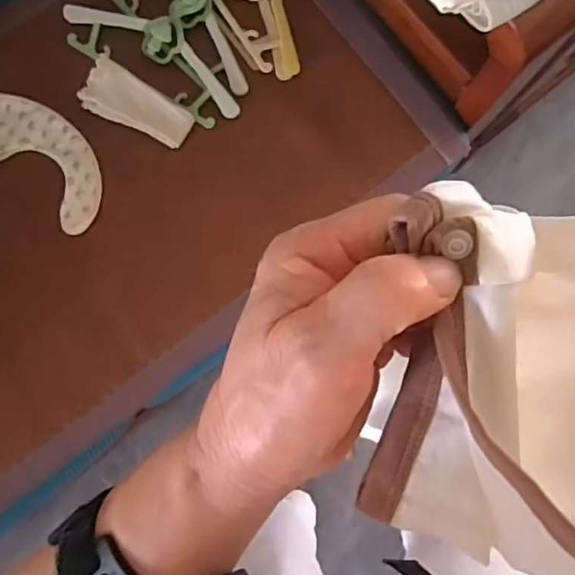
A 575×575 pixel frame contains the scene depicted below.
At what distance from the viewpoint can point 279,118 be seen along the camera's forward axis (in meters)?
0.713

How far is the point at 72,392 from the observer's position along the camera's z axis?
26.02 inches

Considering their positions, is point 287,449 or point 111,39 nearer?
point 287,449

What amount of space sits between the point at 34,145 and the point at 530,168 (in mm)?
919

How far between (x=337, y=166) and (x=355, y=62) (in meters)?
0.137

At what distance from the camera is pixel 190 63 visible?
27.69 inches

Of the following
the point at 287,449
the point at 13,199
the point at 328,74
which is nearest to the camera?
the point at 287,449

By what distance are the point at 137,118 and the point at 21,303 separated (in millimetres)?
255

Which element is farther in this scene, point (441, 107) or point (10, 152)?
point (441, 107)

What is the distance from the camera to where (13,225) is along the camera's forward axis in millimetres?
649

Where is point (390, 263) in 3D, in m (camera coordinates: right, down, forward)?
(0.029, -0.007, 0.164)

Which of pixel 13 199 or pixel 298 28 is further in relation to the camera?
pixel 298 28

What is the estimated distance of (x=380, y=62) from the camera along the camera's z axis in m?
0.745

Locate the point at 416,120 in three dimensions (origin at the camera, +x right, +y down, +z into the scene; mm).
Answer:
(165, -215, 739)

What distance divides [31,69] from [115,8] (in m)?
0.131

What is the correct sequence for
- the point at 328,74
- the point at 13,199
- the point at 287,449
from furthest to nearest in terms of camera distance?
the point at 328,74, the point at 13,199, the point at 287,449

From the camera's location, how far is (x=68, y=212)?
65.6cm

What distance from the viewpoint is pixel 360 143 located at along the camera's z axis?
2.279 feet

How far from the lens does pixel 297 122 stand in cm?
71.1

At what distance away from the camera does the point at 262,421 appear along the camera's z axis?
172 mm

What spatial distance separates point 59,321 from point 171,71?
0.329m

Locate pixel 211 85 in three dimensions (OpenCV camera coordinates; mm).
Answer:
(-94, -249, 704)

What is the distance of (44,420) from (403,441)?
22.07 inches
